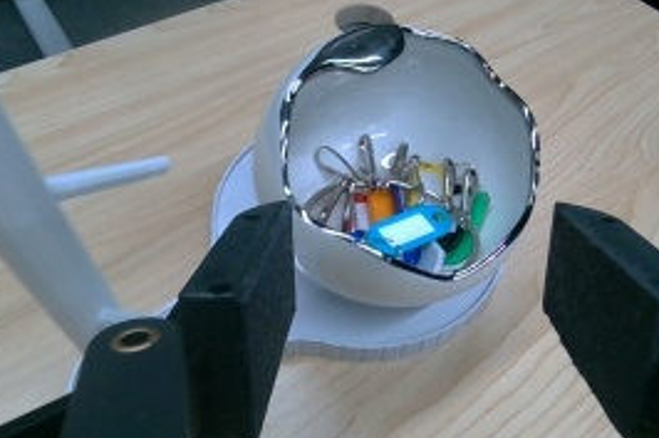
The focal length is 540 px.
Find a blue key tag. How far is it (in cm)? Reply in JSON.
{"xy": [422, 223], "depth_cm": 27.6}
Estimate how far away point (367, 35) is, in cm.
23.7
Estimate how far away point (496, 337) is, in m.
0.285
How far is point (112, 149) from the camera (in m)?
0.337
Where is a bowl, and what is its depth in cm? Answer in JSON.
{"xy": [424, 97], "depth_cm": 29.9}
